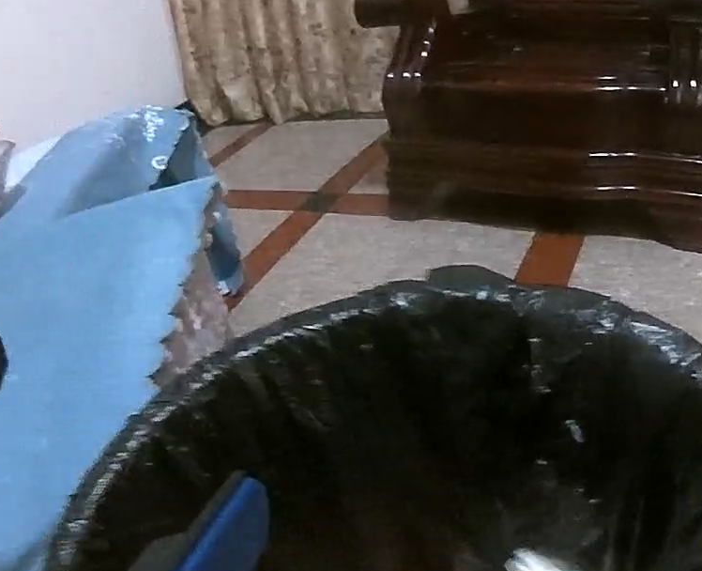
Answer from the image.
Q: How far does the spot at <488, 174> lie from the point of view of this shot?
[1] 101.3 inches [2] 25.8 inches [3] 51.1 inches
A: [3]
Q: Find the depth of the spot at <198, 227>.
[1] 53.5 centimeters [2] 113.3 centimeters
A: [1]
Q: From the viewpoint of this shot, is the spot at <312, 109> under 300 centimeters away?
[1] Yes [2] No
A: [1]
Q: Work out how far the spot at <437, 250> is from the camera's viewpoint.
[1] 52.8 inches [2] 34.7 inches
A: [1]
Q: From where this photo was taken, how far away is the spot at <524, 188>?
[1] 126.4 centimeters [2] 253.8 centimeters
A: [1]
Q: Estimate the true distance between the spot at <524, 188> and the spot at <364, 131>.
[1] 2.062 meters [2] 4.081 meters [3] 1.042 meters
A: [3]
